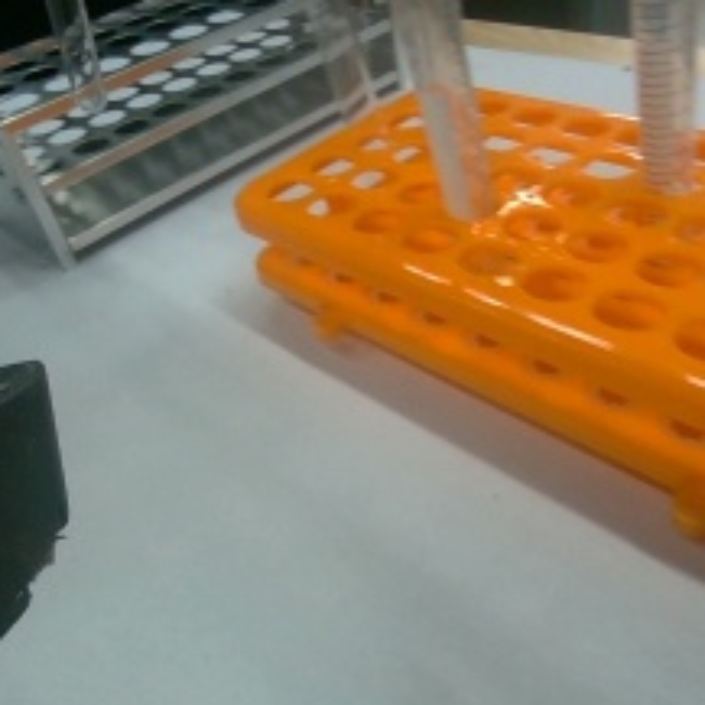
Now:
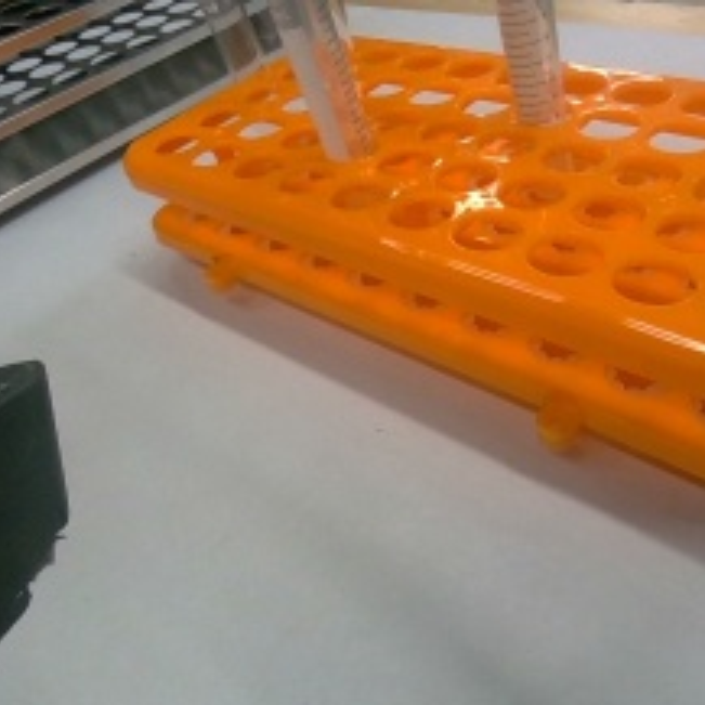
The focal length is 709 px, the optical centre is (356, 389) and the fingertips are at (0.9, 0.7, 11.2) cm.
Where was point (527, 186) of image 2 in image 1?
[655, 258]
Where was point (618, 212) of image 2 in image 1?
out of view
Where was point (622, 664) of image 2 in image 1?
out of view
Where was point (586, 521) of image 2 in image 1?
out of view
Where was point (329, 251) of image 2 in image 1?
[441, 308]
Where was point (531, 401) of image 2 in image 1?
[664, 482]
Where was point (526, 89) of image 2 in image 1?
[658, 157]
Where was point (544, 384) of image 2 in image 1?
[678, 466]
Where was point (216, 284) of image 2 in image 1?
[322, 332]
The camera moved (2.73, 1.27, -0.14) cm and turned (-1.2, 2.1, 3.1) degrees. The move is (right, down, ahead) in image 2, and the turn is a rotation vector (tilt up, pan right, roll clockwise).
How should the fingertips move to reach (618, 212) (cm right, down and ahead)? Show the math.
In image 1: out of view, so can't triangulate
Depth by eye ≈ 18.8 cm
Right of the camera = (x - centre x) * depth / focal length = (618 - 356) * 18.8 / 709 = 6.9 cm
Down from the camera = (y - centre y) * depth / focal length = (212 - 389) * 18.8 / 709 = -4.7 cm
Offset = (right, down, depth) - fingertips = (6.9, -4.7, 18.8) - (0.9, 0.7, 11.2) = (6.0, -5.4, 7.6) cm
If I closed now, would that point be between the fingertips? no
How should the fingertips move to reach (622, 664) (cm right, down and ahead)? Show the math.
In image 1: out of view, so can't triangulate
Depth by eye ≈ 15.1 cm
Right of the camera = (x - centre x) * depth / focal length = (622 - 356) * 15.1 / 709 = 5.7 cm
Down from the camera = (y - centre y) * depth / focal length = (664 - 389) * 15.1 / 709 = 5.9 cm
Offset = (right, down, depth) - fingertips = (5.7, 5.9, 15.1) - (0.9, 0.7, 11.2) = (4.8, 5.2, 3.9) cm
If I closed now, would that point be between the fingertips? no
